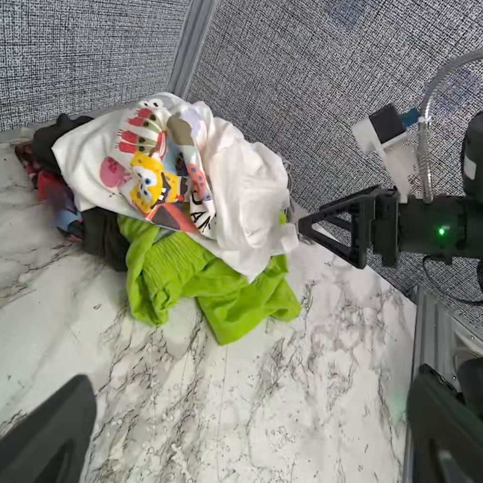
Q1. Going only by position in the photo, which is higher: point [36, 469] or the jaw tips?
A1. The jaw tips.

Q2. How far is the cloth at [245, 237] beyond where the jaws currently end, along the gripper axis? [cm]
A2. 26.4 cm.

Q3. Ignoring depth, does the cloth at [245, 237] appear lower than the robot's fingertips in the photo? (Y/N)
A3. N.

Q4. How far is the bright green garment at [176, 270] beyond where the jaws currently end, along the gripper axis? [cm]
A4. 26.1 cm.

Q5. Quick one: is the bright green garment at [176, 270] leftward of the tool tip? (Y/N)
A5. Y.

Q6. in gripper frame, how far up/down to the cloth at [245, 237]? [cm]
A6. Down 11.7 cm.

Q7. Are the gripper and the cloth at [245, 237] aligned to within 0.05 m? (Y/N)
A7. N.

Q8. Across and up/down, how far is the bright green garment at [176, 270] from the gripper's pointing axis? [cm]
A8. Left 8.3 cm, down 15.7 cm.

